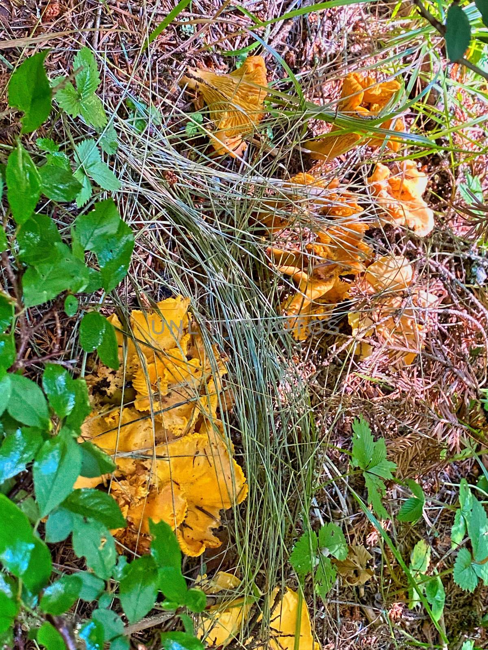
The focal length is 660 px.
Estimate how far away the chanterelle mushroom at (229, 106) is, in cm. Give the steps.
Opposite edges: (239, 67), (239, 156)
Actual size ≈ 5.7 cm
Size in pixels = 156 − 67 = 89 px
Depth = focal length × actual size / size in pixels = 660 × 5.7 / 89 = 42.3 cm
